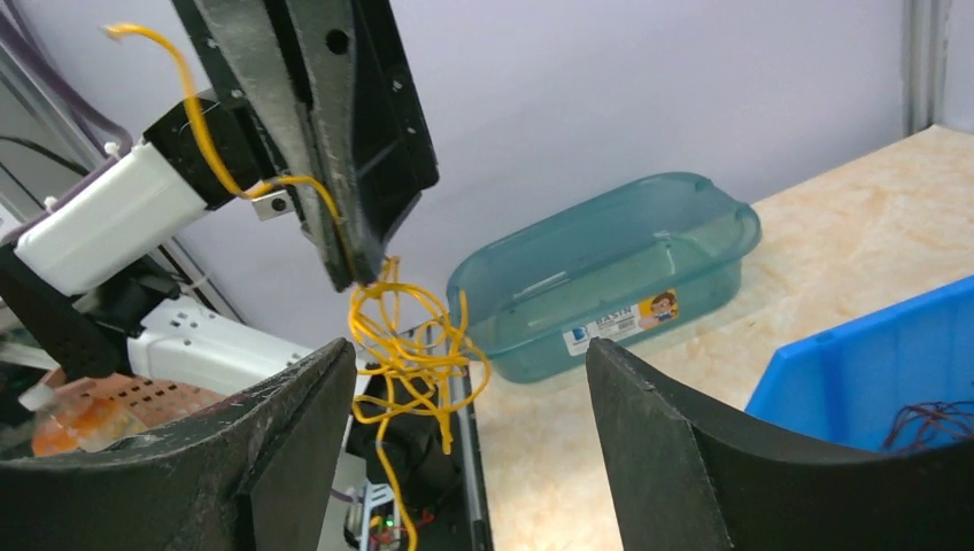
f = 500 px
The z-distance from the camera to the blue bin at pixel (887, 362) is 346 mm.
The side of the gripper that the blue bin at pixel (887, 362) is on is the right.
